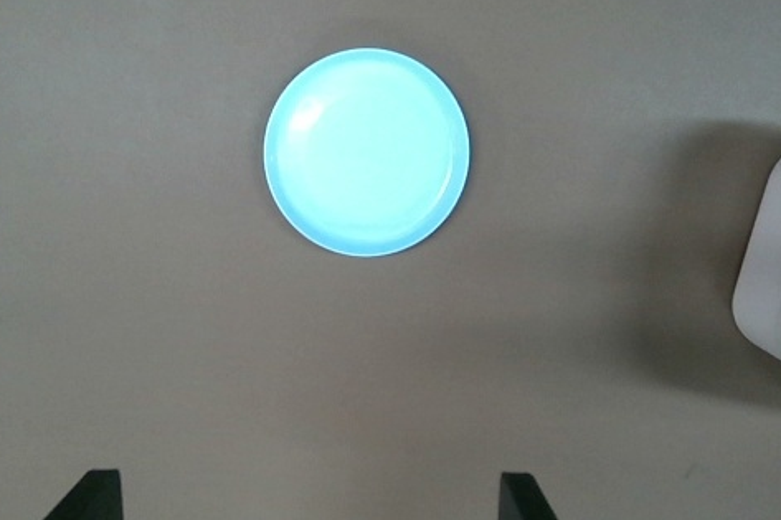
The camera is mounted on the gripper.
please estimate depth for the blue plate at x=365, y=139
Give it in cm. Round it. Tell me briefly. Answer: The camera sees the blue plate at x=365, y=139 at a depth of 59 cm.
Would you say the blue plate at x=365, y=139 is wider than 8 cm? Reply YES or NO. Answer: YES
